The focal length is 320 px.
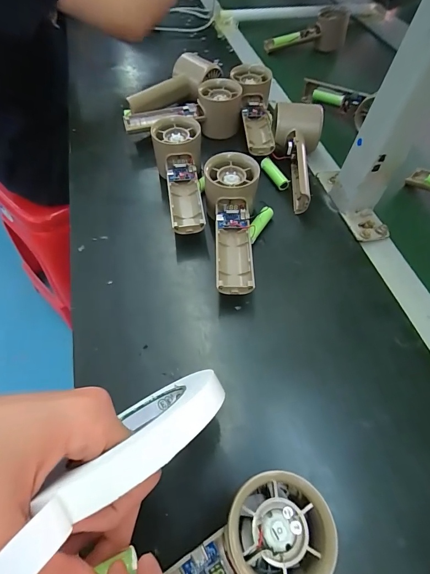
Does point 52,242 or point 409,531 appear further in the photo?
point 52,242

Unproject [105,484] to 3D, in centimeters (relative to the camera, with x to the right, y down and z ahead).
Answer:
(-4.7, 8.5, 13.9)

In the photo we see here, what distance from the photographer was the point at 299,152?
0.379 metres

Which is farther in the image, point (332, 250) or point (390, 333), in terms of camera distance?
point (332, 250)

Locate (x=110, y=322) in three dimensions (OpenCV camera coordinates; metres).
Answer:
(-0.097, 0.033, 0.301)

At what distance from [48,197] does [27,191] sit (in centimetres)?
4.6

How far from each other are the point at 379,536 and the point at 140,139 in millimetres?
489

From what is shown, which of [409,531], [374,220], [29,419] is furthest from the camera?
[374,220]

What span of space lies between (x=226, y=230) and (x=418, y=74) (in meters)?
0.200

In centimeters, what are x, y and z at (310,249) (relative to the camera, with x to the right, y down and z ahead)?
(10.2, -4.0, 34.5)

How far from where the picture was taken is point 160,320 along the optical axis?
0.991ft

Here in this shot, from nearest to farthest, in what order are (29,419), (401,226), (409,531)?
(29,419) < (409,531) < (401,226)

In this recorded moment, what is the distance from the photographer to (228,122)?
17.14 inches

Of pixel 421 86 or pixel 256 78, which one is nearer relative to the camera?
pixel 421 86

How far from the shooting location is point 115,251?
35.2 cm

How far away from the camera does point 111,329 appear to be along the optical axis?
0.298m

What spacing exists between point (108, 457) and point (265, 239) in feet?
0.869

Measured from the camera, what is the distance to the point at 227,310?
1.009 feet

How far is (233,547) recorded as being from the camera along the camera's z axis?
17.7cm

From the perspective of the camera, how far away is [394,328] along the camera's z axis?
29.8 cm

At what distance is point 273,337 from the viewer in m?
0.297

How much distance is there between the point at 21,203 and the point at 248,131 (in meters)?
0.601

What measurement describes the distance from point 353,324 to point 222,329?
0.406 feet
